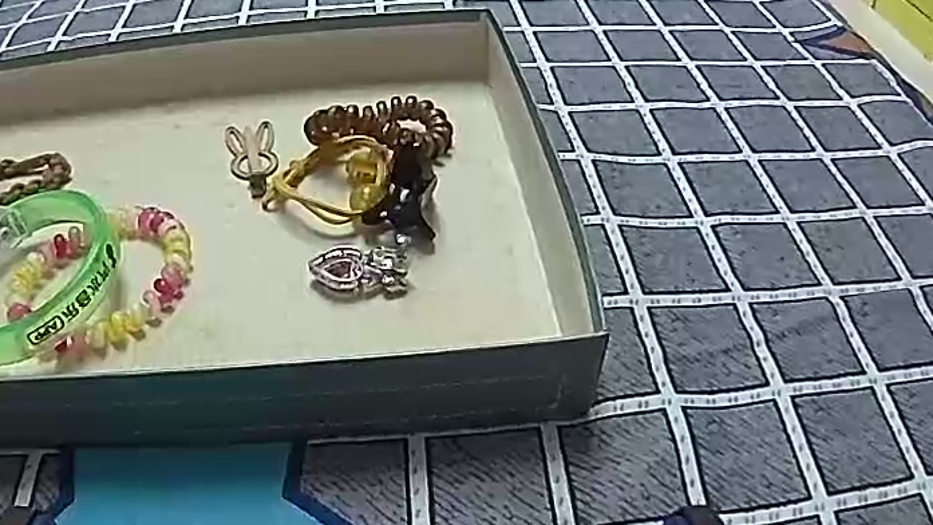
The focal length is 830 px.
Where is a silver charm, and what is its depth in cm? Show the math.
Pixel: (379, 268)
Opposite edges: (311, 271), (407, 271)
Span in the image = 407 - 311 = 96 px
Real span ≈ 3.3 cm
Depth = focal length * real span / span in the image = 830 * 3.3 / 96 = 28.5 cm
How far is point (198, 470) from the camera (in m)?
0.234
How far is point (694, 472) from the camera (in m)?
0.219
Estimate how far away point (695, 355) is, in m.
0.250
